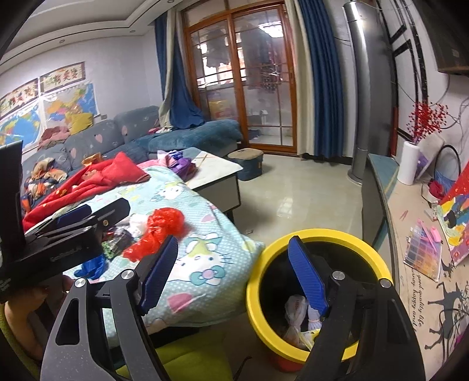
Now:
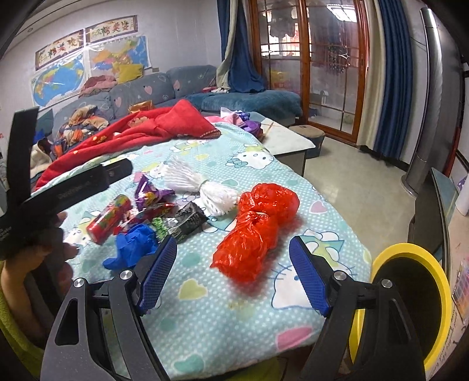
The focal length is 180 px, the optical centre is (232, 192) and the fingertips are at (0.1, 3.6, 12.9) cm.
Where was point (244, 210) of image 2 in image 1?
[148, 227]
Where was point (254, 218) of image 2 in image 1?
[152, 230]
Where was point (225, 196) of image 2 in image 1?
[142, 221]
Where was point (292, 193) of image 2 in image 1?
[176, 211]
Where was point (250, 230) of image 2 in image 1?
[149, 238]
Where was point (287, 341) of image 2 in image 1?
[176, 303]
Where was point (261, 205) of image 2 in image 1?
[156, 222]
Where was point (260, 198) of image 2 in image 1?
[155, 218]
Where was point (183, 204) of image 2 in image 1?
[120, 231]
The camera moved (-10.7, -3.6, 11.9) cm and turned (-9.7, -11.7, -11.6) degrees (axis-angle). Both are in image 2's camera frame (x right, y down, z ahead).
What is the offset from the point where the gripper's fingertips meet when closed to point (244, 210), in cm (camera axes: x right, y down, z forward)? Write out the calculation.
Match in image 1: (148, 227)
Lens distortion: too large to triangulate
Depth: about 20.6 cm
Right of the camera = (x - centre x) * depth / focal length = (244 - 232) * 20.6 / 180 = 1.4 cm
Down from the camera = (y - centre y) * depth / focal length = (210 - 192) * 20.6 / 180 = 2.1 cm
Offset = (right, down, depth) - fingertips = (1.4, 2.1, 20.6) - (0.1, 3.6, 12.9) = (1.3, -1.5, 7.7) cm
Between the fingers? no
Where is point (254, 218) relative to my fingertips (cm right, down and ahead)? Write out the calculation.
Match in image 1: (152, 230)
Lens distortion: too large to triangulate
Depth: about 19.3 cm
Right of the camera = (x - centre x) * depth / focal length = (254 - 232) * 19.3 / 180 = 2.4 cm
Down from the camera = (y - centre y) * depth / focal length = (218 - 192) * 19.3 / 180 = 2.8 cm
Offset = (right, down, depth) - fingertips = (2.4, 2.8, 19.3) - (0.1, 3.6, 12.9) = (2.3, -0.8, 6.4) cm
Between the fingers? no
